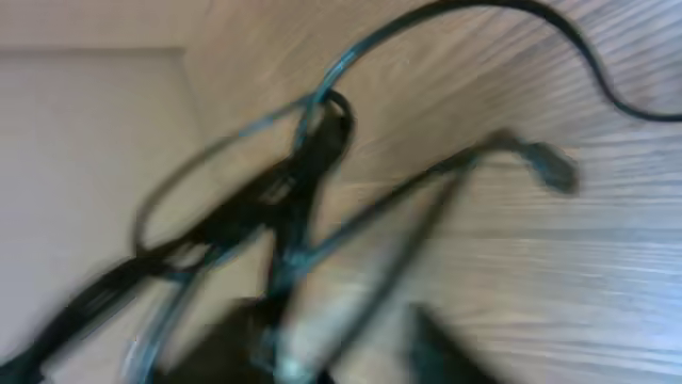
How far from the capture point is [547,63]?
0.26 m

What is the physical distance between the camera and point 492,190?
0.33m

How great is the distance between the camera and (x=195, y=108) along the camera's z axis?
33.25 inches

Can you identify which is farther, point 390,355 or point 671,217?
point 390,355

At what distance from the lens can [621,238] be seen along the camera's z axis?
262mm

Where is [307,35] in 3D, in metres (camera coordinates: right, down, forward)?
(-0.041, -0.206, 0.459)

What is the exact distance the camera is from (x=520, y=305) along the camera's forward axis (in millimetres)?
344

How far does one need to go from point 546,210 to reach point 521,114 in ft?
0.28

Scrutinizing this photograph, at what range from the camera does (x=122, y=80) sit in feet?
2.55

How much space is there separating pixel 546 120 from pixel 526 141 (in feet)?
0.08

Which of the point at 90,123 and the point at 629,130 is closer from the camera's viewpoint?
the point at 629,130

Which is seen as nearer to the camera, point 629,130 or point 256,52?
point 629,130

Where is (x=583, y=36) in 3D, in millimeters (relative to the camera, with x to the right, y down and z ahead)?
(174, -109, 243)

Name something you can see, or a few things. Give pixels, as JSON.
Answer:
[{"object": "cables", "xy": [309, 160]}]

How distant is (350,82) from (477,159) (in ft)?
0.61

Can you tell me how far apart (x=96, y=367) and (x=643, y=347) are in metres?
0.88

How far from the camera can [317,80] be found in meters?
0.47

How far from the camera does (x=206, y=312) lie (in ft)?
2.74
